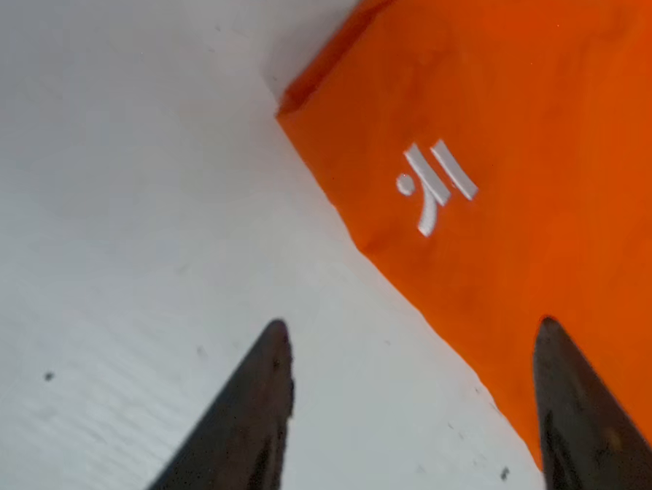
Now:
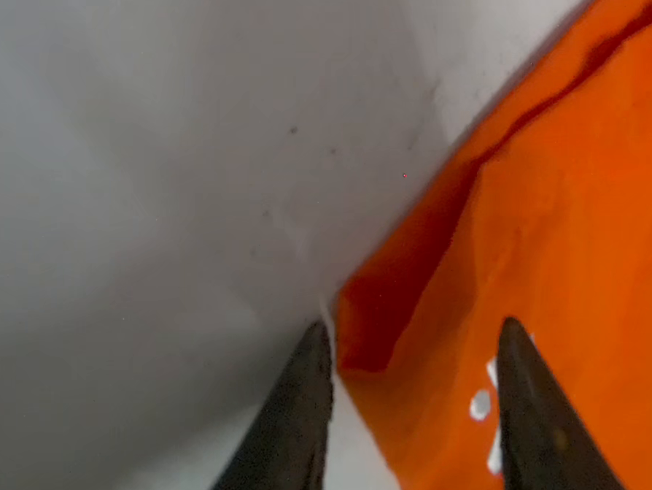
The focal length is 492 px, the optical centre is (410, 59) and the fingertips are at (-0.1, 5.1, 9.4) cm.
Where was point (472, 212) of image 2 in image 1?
[372, 44]
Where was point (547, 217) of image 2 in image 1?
[441, 54]
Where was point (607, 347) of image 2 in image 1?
[527, 166]
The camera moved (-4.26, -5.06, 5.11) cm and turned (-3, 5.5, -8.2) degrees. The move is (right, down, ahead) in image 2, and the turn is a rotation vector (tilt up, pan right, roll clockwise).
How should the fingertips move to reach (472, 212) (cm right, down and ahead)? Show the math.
In image 1: (372, 44)
Lens distortion: small
With the camera's turn undone = (372, 44) rotated by (3, -5.5, 8.2) degrees = (328, 9)
Parallax in y = 9 − 212 = -203 px
Pixels from centre = 9 − 59 = -50 px
Depth = (focal length × move down − pixels from centre × move ahead) / parallax = (492 × (-5.06) − (-50) × 5.11) / (-203) = (-2489.52 − (-255.5)) / (-203) = -2234.02 / (-203) = 11.0 cm
Right of the camera ≈ 1.4 cm
Down from the camera ≈ 3.2 cm
From the fingertips = (right, down, depth) − fingertips = (1.4, 3.2, 11.0) − (-0.1, 5.1, 9.4) = (1.5, -1.9, 1.6) cm
Between the fingers? no
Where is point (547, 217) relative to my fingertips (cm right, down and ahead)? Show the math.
In image 1: (441, 54)
Lens distortion: small
With the camera's turn undone = (441, 54) rotated by (3, -5.5, 8.2) degrees = (396, 29)
Parallax in y = 29 − 217 = -188 px
Pixels from centre = 29 − 59 = -30 px
Depth = (focal length × move down − pixels from centre × move ahead) / parallax = (492 × (-5.06) − (-30) × 5.11) / (-188) = (-2489.52 − (-153.3)) / (-188) = -2336.22 / (-188) = 12.4 cm
Right of the camera ≈ 3.5 cm
Down from the camera ≈ 3.7 cm
From the fingertips = (right, down, depth) − fingertips = (3.5, 3.7, 12.4) − (-0.1, 5.1, 9.4) = (3.6, -1.4, 3.0) cm
Between the fingers? no
